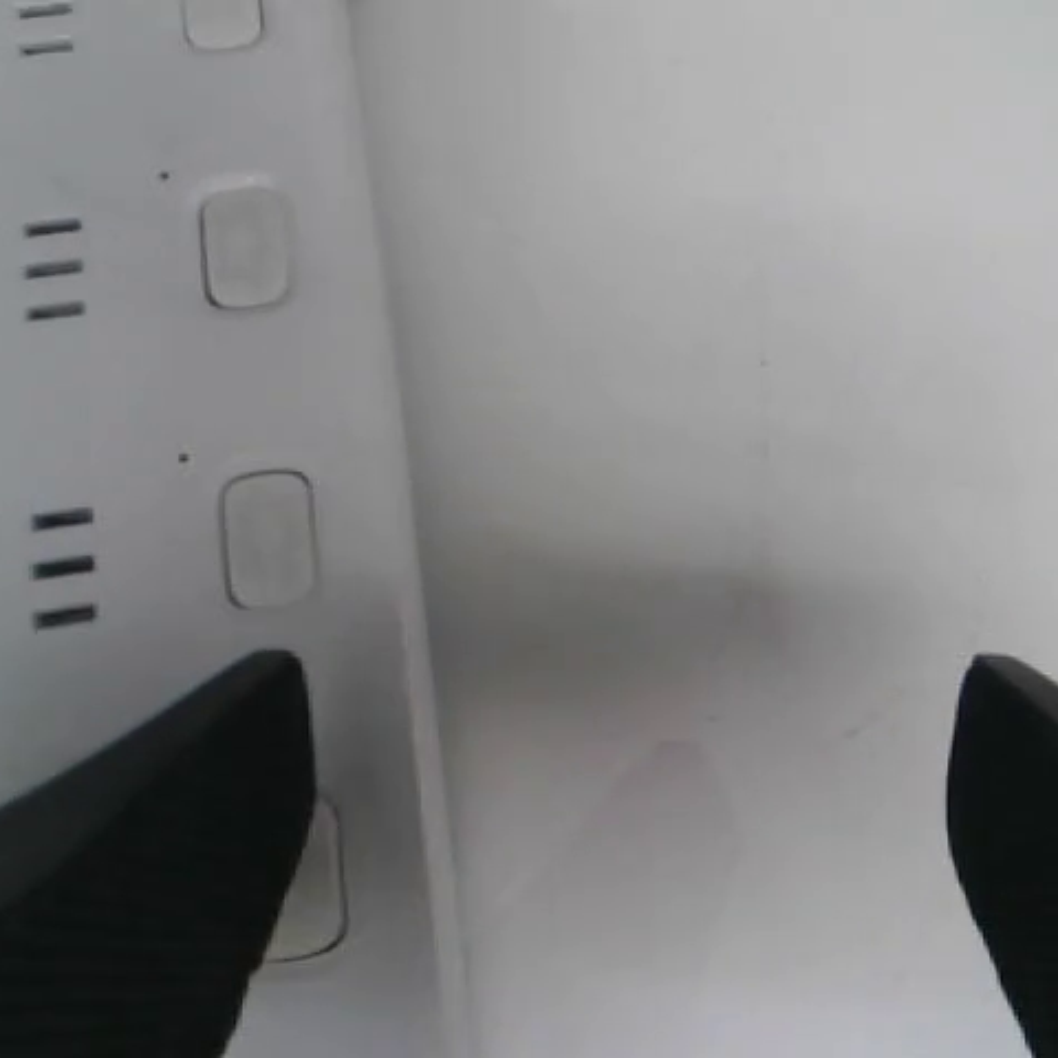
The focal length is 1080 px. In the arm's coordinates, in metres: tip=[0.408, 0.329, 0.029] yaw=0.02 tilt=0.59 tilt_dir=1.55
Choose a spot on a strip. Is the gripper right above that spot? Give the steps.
Strip: at (137, 397)
Going straight down, the gripper lands at: (611, 769)
Gap right in the image: about -0.065 m
Gap up in the image: about 0.048 m
Image right, in the arm's axes = (cos(yaw), sin(yaw)) = (cos(0.02), sin(0.02)) = (1.000, 0.020)
Image up, in the arm's axes = (-sin(yaw), cos(yaw)) = (-0.020, 1.000)
Move = gap right * image right + gap up * image up = -0.065 * (1.000, 0.020) + 0.048 * (-0.020, 1.000) = (-0.066, 0.047) m
Goal = tip + move = (0.408, 0.329) + (-0.066, 0.047) = (0.342, 0.376) m
Length of the move = sqrt((-0.066)^2 + 0.047^2) = 0.081 m
Lined up (within 0.02 m)? 0.081 >= 0.02, so no
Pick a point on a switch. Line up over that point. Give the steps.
Switch: at (322, 884)
Going straight down, the gripper lands at: (611, 769)
Gap right in the image: about -0.036 m
Gap up in the image: about -0.012 m
Image right, in the arm's axes = (cos(yaw), sin(yaw)) = (cos(0.02), sin(0.02)) = (1.000, 0.020)
Image up, in the arm's axes = (-sin(yaw), cos(yaw)) = (-0.020, 1.000)
Move = gap right * image right + gap up * image up = -0.036 * (1.000, 0.020) + (-0.012) * (-0.020, 1.000) = (-0.036, -0.013) m
Goal = tip + move = (0.408, 0.329) + (-0.036, -0.013) = (0.372, 0.316) m
Length of the move = sqrt((-0.036)^2 + (-0.013)^2) = 0.038 m
Lined up before moving (within 0.02 m)? 0.038 >= 0.02, so no
